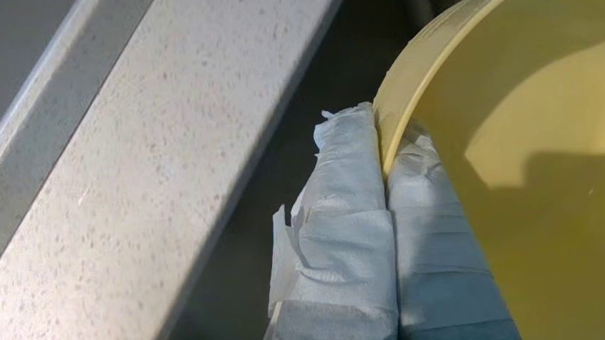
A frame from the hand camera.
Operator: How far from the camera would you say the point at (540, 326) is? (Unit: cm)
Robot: 15.6 cm
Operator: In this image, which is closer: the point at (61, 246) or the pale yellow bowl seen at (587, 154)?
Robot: the pale yellow bowl seen at (587, 154)
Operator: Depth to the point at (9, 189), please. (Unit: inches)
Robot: 14.1 in
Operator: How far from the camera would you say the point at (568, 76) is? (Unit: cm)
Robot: 15.6 cm
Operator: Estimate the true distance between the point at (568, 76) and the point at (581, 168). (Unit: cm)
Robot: 3.7 cm
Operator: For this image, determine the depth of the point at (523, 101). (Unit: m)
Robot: 0.159 m
